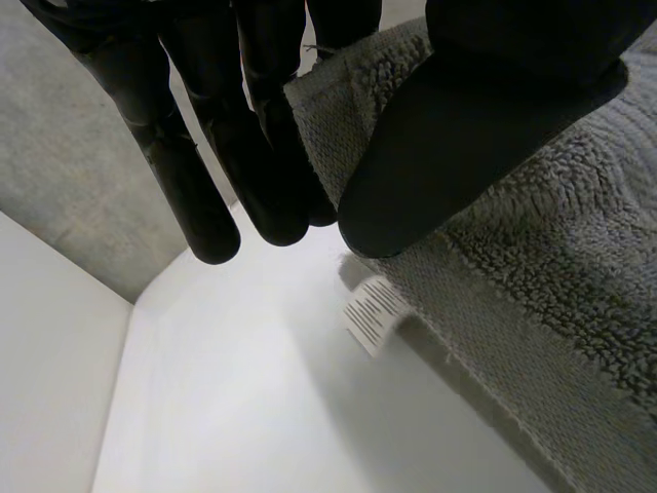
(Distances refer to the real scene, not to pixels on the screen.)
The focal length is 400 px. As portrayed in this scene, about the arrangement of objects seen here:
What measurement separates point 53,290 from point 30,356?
0.133 metres

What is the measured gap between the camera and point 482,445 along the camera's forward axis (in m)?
0.156

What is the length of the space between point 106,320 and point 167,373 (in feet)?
0.714

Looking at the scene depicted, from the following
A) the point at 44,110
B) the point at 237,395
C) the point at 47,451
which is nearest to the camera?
the point at 237,395

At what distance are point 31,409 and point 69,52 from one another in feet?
1.403

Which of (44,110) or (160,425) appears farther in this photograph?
(44,110)

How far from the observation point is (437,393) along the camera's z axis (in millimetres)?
183

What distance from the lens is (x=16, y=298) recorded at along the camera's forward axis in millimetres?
436

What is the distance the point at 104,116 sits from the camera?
1.788ft

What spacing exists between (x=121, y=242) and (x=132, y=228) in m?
0.029

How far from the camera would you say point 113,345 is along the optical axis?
0.511m

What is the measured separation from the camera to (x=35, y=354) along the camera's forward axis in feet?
1.304

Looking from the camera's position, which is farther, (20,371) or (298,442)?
(20,371)

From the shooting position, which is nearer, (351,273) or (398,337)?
(398,337)

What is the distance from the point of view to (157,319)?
0.504m

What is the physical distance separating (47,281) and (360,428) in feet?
1.583

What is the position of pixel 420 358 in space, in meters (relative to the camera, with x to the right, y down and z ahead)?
(0.046, 0.055, 0.202)

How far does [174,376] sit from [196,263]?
0.702ft

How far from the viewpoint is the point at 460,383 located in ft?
0.589

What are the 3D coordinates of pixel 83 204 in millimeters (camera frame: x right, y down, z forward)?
(-355, -65, 577)

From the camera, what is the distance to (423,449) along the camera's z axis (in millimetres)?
170

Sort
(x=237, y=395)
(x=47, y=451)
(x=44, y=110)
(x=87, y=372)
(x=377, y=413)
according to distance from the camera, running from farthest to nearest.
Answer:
(x=44, y=110) → (x=87, y=372) → (x=47, y=451) → (x=237, y=395) → (x=377, y=413)

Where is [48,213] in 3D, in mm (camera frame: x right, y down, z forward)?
(-398, -52, 567)
